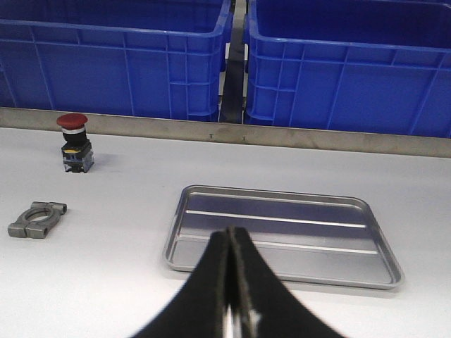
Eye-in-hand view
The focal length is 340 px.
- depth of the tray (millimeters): 382
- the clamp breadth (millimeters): 52
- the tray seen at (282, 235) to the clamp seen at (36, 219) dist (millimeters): 273
